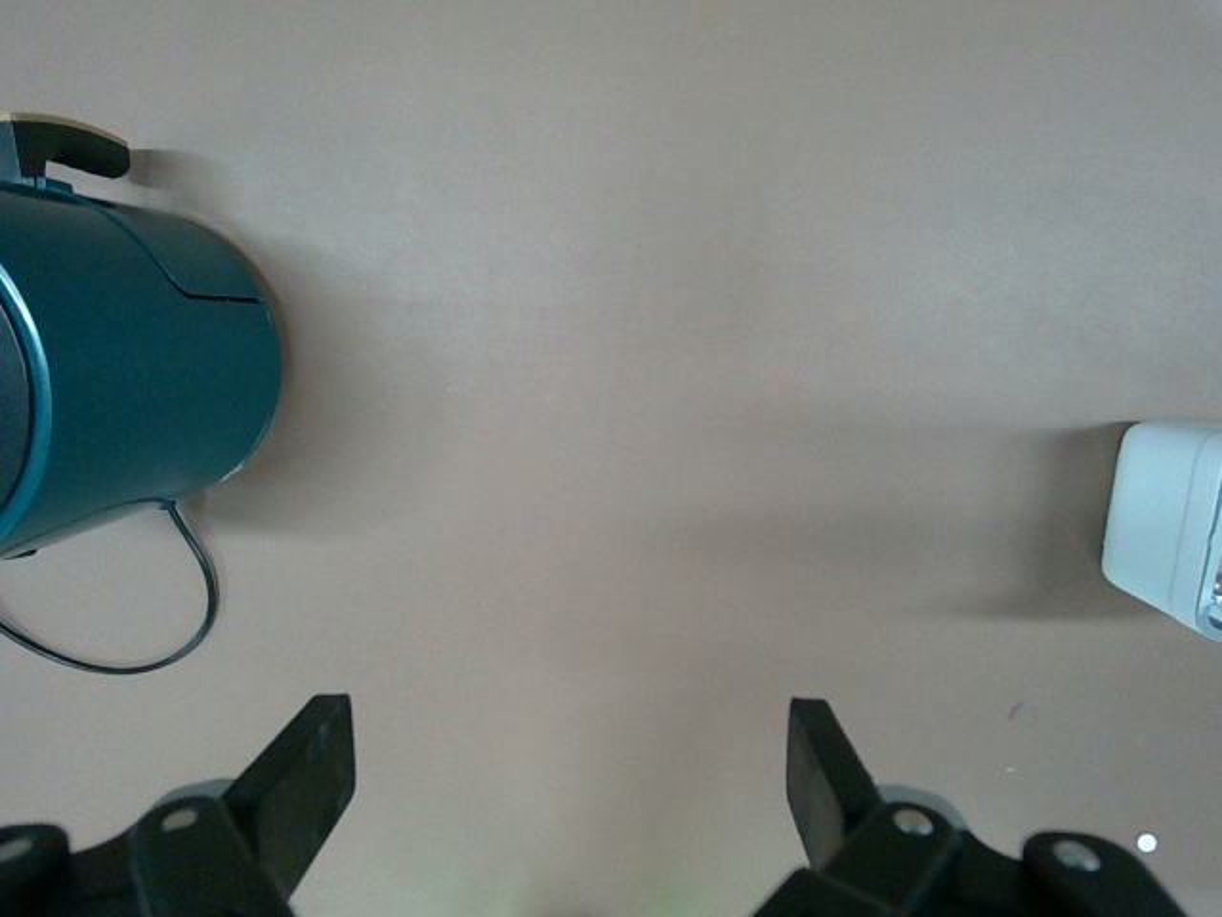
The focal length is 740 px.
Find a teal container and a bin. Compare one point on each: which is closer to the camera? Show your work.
Teal container: at (125, 373), depth: about 40.8 cm
Bin: at (1165, 526), depth: about 54.6 cm
Depths: 40.8 < 54.6
Closer: teal container
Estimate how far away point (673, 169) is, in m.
0.577
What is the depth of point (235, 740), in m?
0.665
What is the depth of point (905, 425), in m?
0.611
